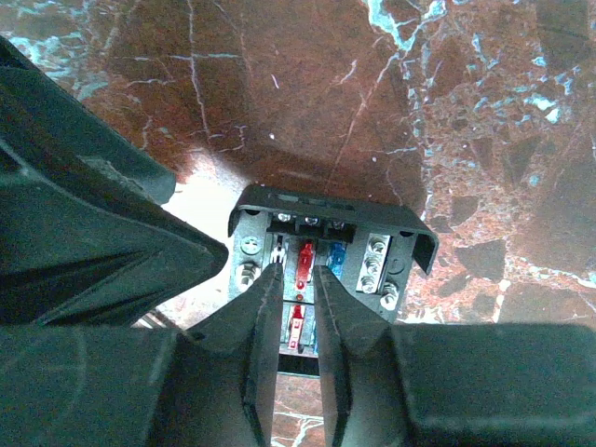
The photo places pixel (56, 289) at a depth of 9cm.
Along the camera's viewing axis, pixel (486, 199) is 18cm out.
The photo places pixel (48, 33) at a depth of 15cm.
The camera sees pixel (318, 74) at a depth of 16cm.
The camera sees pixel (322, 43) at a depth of 15cm.
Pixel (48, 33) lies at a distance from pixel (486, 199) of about 21cm.
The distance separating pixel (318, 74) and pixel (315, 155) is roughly 4cm.
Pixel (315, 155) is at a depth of 17cm.
